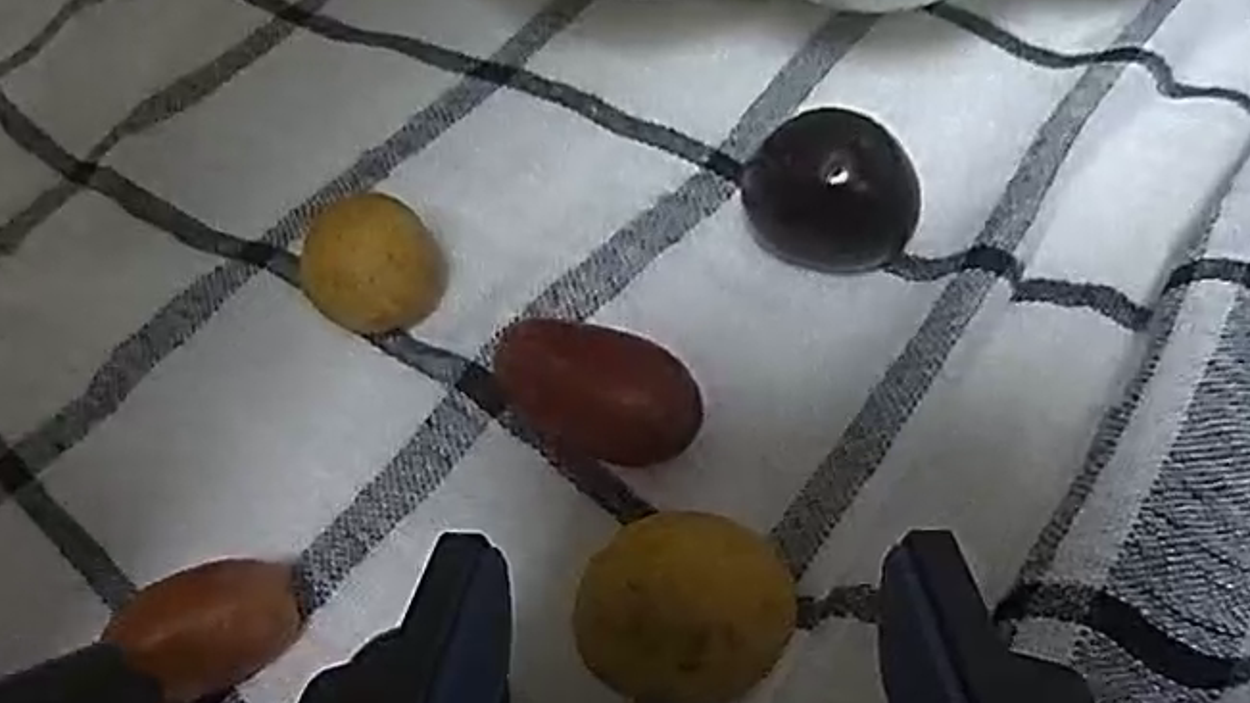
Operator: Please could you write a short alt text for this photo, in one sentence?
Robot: Dark gripper jaws above a checked cloth scattered with colourful rounded produce.
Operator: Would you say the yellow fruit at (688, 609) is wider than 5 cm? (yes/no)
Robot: no
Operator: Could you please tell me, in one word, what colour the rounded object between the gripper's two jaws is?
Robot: Yellow
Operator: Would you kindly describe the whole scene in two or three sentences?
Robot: Several smooth, rounded items that look like fruit or vegetables are spread out on a white cloth with dark checked stripes. They include yellow, reddish, orange and very dark ones. The dark jaws of a gripper reach in from the bottom of the picture.
